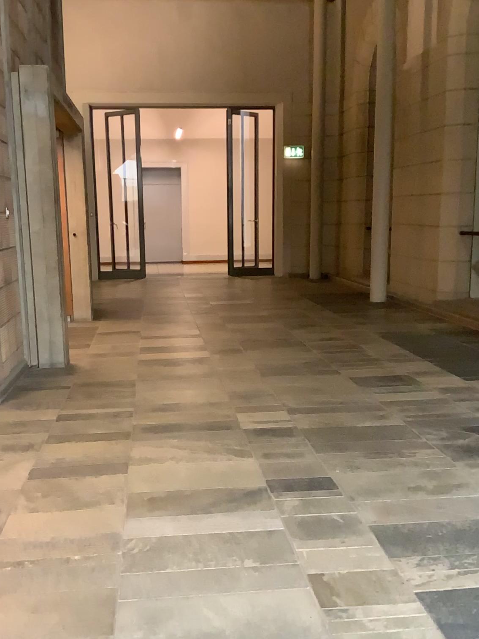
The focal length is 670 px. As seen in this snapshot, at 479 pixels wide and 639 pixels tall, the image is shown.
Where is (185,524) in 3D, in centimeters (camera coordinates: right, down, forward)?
(-21, 78, 252)

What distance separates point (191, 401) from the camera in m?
4.17

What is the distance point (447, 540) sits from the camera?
7.88 feet

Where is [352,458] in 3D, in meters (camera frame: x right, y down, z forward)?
(0.54, 0.66, 3.20)

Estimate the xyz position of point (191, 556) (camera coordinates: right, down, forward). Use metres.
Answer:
(-0.16, 0.81, 2.29)

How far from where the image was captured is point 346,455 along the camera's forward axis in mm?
3247

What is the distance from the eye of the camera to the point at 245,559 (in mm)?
2268

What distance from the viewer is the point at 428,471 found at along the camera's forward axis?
305 cm

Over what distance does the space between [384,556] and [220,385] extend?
2334mm

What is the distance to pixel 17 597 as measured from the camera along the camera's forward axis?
2.03 meters

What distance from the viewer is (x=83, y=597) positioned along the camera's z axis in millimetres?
2038

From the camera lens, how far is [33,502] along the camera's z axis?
271cm

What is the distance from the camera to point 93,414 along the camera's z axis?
3.94 meters
